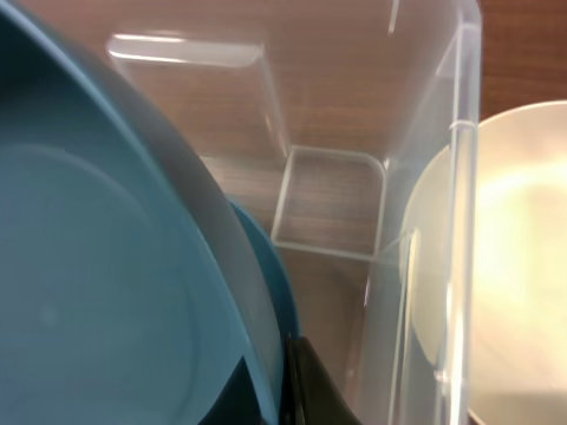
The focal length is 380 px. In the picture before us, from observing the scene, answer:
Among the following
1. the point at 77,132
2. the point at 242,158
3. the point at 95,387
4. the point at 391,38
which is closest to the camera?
the point at 77,132

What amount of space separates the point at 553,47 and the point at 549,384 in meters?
0.248

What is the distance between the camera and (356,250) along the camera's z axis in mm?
253

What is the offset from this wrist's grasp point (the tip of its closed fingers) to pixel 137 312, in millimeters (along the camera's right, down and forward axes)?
(-51, 0, 38)

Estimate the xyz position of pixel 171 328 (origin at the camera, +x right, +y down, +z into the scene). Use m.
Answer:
(-0.037, 0.039, 0.129)

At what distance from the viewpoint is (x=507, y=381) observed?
0.217m

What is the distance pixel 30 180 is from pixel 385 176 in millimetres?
211

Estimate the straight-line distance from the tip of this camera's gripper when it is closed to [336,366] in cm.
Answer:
15.1

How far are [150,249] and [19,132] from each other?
0.199ft

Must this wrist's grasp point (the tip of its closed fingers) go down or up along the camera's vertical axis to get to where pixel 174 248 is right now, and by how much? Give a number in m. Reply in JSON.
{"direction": "up", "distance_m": 0.023}

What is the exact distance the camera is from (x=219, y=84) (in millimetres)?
221

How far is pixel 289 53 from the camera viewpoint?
0.201 m

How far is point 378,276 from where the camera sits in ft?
0.804

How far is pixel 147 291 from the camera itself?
0.130m

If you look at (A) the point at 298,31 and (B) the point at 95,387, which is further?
(A) the point at 298,31

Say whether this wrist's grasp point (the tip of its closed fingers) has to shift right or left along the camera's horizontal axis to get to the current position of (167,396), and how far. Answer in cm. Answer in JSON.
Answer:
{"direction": "left", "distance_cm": 4.1}

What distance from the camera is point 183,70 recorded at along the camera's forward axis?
8.48 inches

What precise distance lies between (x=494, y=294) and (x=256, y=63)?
19.7 cm

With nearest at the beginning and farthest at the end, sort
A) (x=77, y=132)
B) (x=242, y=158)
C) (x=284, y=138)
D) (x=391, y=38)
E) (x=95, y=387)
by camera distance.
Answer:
(x=77, y=132) → (x=95, y=387) → (x=391, y=38) → (x=284, y=138) → (x=242, y=158)

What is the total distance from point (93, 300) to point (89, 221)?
0.029 meters

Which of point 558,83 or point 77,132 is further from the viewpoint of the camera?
point 558,83

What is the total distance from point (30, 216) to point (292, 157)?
0.589ft

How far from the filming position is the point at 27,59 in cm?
11.8

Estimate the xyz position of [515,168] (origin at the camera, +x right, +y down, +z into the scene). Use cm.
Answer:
(15.2, -2.9, 24.7)

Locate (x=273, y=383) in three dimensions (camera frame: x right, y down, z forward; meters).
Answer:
(-0.002, 0.031, 0.068)

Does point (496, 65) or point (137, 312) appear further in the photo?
point (496, 65)

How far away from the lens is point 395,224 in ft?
0.778
